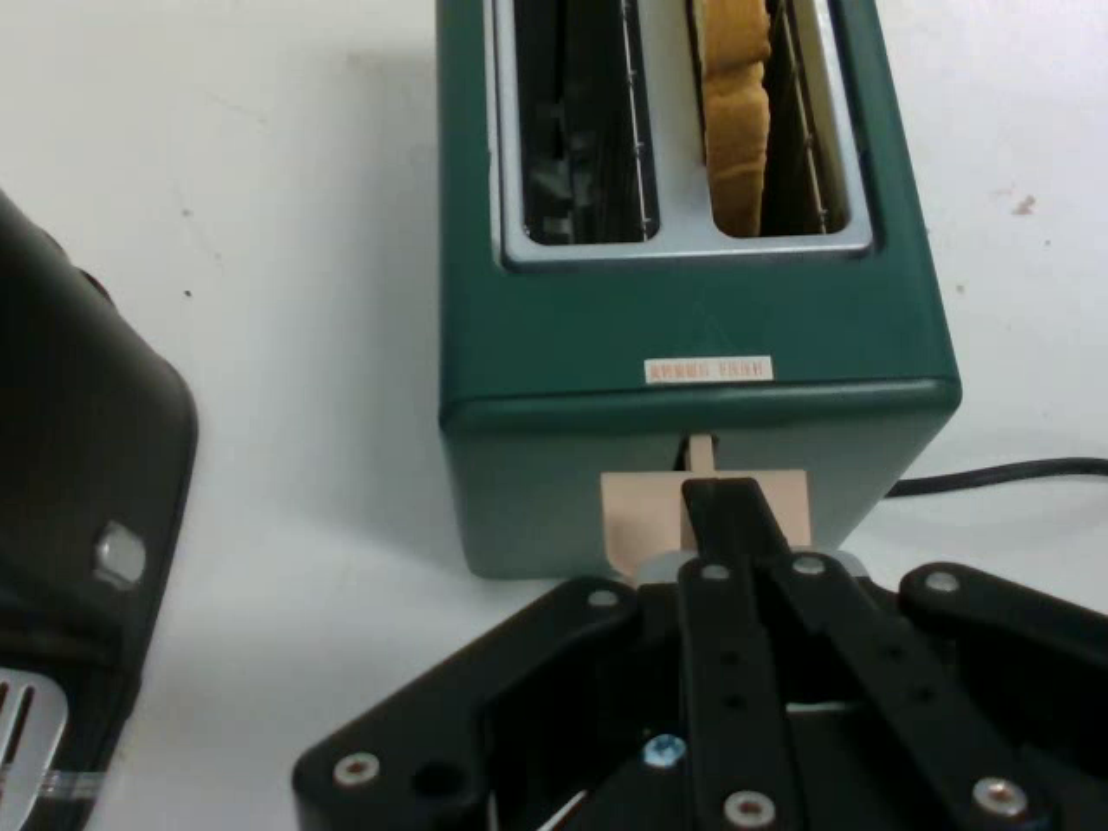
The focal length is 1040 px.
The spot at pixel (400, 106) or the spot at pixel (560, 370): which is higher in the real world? The spot at pixel (560, 370).
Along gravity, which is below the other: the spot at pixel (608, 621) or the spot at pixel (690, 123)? The spot at pixel (690, 123).
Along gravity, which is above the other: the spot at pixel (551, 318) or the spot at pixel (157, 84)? The spot at pixel (551, 318).
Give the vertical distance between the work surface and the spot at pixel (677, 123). 159 millimeters.
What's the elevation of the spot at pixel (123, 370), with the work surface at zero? 69 millimeters.
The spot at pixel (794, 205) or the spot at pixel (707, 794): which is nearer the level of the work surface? The spot at pixel (794, 205).
